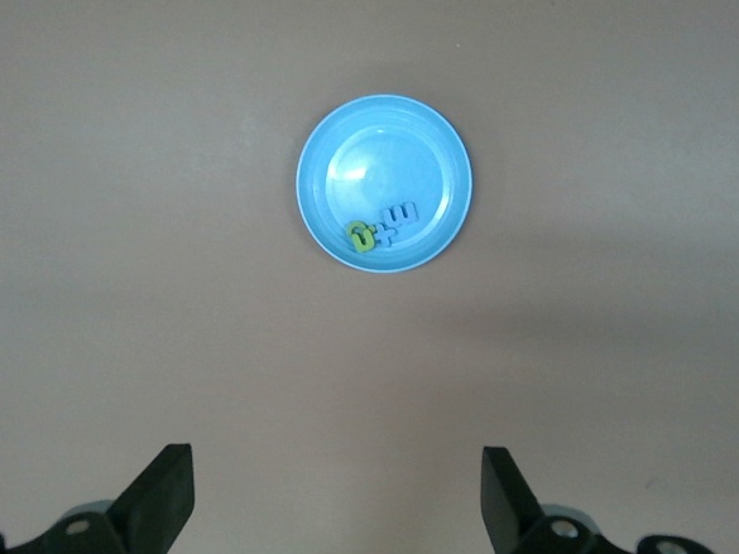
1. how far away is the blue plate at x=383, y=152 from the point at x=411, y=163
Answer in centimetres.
About 3.5cm apart.
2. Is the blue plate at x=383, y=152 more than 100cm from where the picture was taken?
No
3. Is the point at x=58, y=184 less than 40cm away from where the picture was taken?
No
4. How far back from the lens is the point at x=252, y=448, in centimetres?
Its depth is about 65.3cm.
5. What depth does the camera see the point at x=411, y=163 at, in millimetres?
That's 575mm.
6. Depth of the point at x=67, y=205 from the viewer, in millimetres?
About 607mm from the camera.
